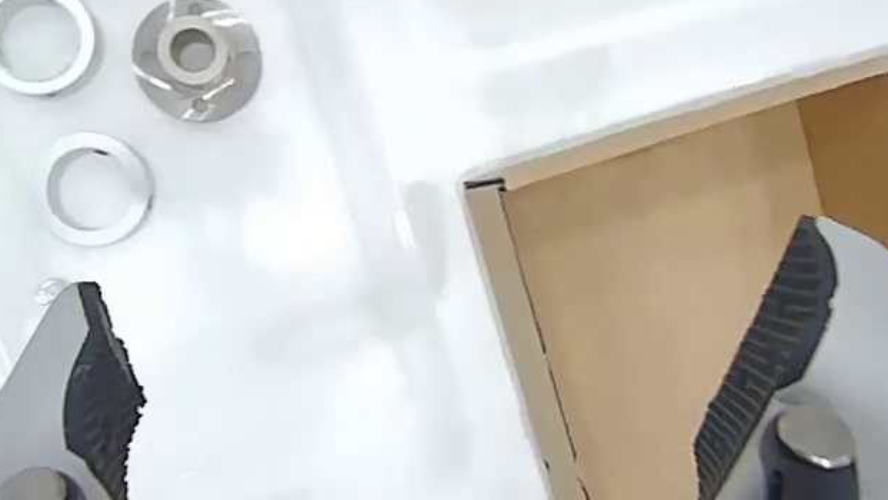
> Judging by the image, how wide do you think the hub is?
Roughly 58 mm
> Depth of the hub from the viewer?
Roughly 302 mm
